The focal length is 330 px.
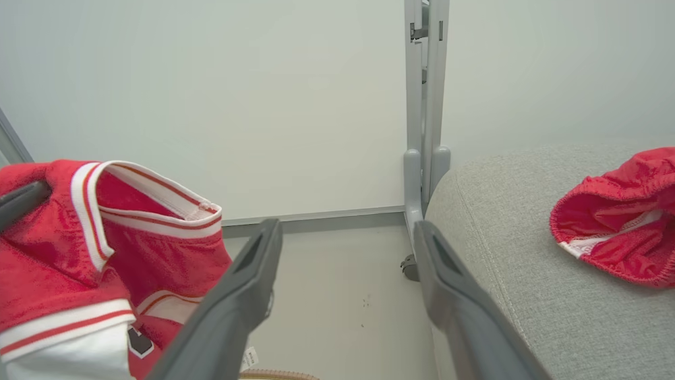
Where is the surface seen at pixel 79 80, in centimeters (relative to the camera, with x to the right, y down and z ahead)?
(-57.1, -24.2, 71.8)

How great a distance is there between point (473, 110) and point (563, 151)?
296 mm

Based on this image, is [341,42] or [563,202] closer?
[563,202]

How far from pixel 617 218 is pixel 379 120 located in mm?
519

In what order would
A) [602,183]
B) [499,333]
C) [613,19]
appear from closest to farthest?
[499,333]
[602,183]
[613,19]

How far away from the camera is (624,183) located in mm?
275

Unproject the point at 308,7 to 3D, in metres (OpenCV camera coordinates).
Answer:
(-0.055, -0.348, 0.636)

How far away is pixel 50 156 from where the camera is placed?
815mm

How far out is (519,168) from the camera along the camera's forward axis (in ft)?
1.439

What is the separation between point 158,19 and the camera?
0.653 metres

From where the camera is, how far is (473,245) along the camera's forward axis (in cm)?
37.3

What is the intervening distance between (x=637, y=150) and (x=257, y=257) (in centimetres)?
52.6

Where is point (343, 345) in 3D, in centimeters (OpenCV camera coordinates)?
(1.2, 30.1, 63.1)

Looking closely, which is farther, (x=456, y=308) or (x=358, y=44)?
(x=358, y=44)

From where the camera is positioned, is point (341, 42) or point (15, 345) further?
point (341, 42)

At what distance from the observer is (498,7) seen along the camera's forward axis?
621 millimetres

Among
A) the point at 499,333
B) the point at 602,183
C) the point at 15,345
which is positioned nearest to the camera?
the point at 499,333

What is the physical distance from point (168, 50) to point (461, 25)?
589 mm

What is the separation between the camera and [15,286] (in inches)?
6.49

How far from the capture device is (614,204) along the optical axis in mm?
277

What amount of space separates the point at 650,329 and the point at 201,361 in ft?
1.014

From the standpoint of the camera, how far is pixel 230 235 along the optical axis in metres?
0.965

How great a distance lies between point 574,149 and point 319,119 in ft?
1.581
